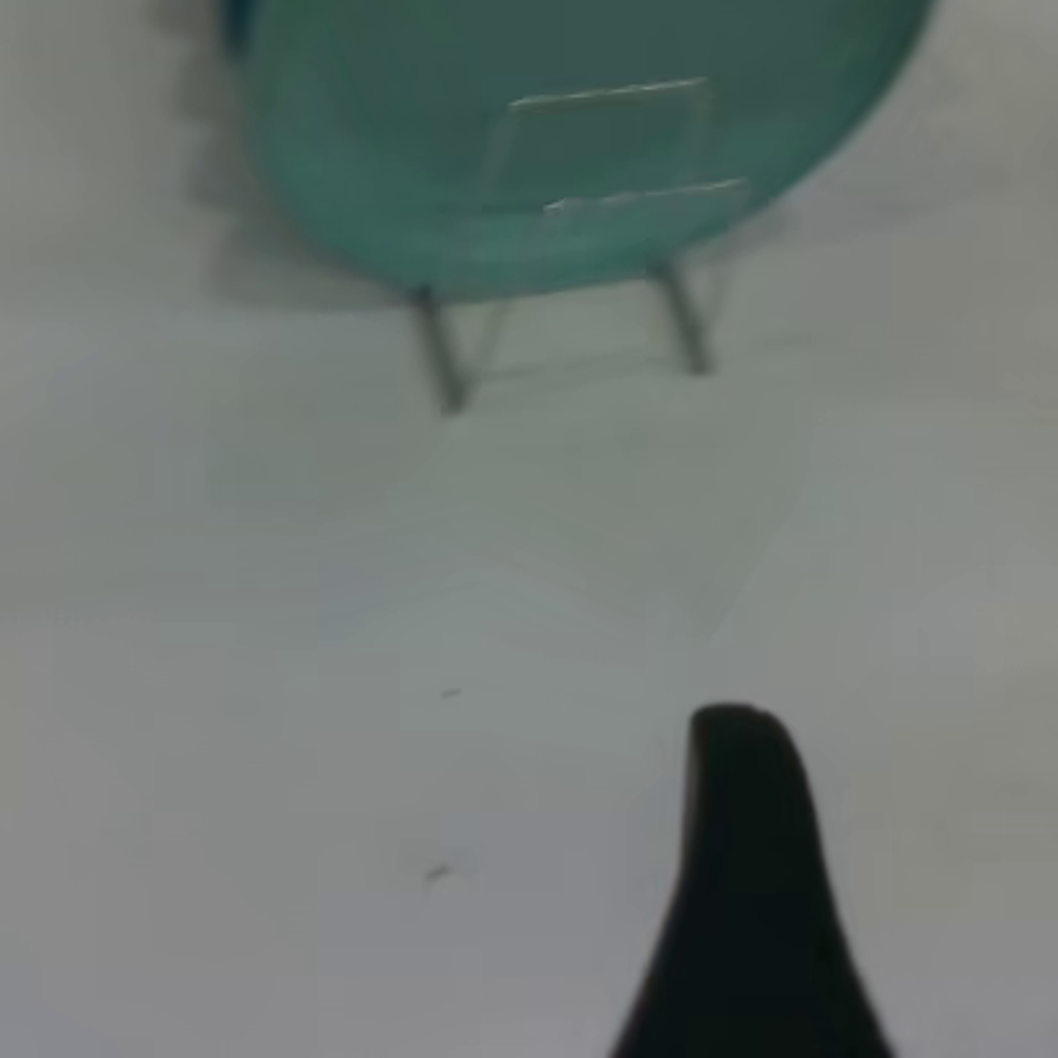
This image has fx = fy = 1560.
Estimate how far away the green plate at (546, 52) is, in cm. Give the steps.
True size ~ 20.0 cm
Edges: (244, 62), (903, 62)
Apparent size = 903 - 244 = 659 px
Distance from the camera = focal length * true size / apparent size = 1560 * 20.0 / 659 = 47.3 cm
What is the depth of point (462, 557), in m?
0.48
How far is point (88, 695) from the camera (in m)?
0.45
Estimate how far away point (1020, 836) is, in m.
0.47
